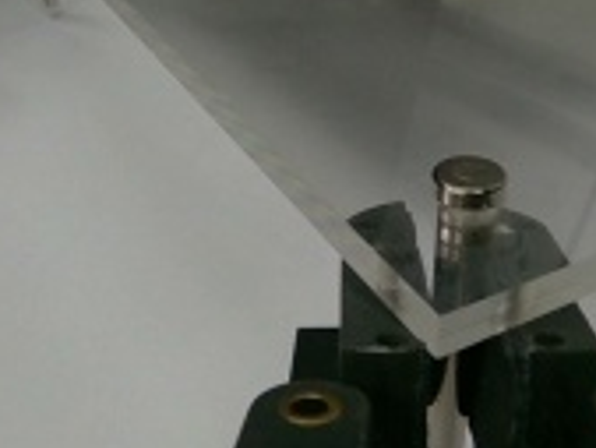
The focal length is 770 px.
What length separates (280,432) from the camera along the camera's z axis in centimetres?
6.9

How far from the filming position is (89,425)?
0.175 m

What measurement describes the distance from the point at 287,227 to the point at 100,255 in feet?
0.179

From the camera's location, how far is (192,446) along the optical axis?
0.162 m

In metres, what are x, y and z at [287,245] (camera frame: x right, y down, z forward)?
(-0.002, 0.005, 0.197)

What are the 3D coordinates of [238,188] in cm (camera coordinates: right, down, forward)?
(-1.6, -1.0, 22.0)

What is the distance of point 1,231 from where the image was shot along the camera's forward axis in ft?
0.787

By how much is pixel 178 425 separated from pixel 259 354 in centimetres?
2.3

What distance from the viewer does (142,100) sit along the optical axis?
0.893ft

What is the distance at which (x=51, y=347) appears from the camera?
0.197 meters

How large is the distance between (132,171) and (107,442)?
0.320ft

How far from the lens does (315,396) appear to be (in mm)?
73

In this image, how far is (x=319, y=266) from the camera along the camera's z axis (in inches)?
7.41
